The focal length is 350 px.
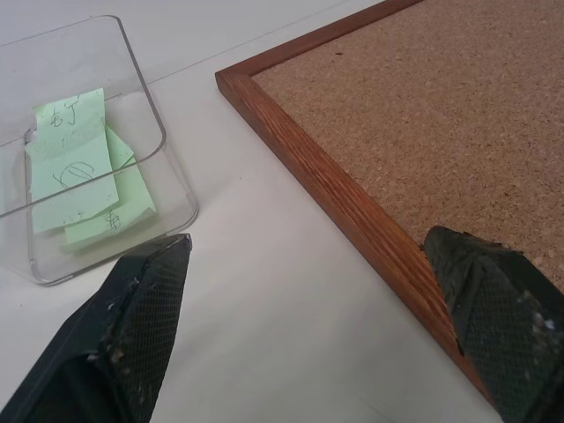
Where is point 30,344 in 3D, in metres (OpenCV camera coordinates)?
(-0.120, 0.062, 0.162)

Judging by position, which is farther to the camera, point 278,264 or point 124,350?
point 278,264

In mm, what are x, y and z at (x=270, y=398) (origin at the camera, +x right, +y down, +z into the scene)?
(-4, 74, 137)

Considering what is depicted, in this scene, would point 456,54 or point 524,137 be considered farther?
point 456,54

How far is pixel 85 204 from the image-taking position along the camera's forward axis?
158mm

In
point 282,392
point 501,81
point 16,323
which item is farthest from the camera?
point 501,81

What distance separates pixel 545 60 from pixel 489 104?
0.062 metres

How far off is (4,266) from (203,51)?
214mm

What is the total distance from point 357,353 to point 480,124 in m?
0.149

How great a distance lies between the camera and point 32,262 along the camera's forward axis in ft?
0.545

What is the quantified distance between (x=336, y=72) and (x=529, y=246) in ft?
0.528

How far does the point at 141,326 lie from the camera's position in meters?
0.069

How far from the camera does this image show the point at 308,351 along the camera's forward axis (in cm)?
14.7

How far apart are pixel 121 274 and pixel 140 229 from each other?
0.377ft

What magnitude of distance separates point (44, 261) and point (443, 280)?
0.178m

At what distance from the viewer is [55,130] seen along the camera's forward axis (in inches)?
8.89

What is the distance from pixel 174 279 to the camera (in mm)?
89

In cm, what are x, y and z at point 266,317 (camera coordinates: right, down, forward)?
(-0.7, 4.7, 15.6)

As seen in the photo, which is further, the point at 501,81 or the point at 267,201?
the point at 501,81

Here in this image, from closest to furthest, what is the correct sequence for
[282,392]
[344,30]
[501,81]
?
[282,392] < [501,81] < [344,30]

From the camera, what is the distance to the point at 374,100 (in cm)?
22.1

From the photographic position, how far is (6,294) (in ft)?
0.579

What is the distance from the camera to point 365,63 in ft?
0.801
